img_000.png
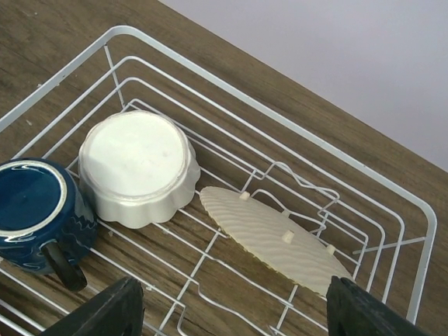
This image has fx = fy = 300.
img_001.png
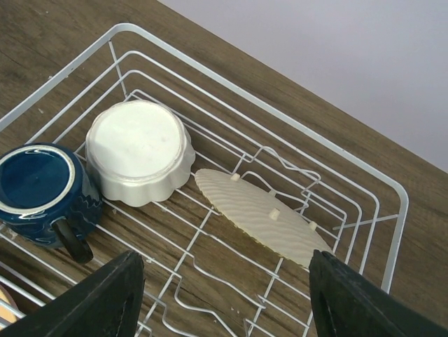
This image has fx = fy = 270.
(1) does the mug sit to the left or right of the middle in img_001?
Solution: left
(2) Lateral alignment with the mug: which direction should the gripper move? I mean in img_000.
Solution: left
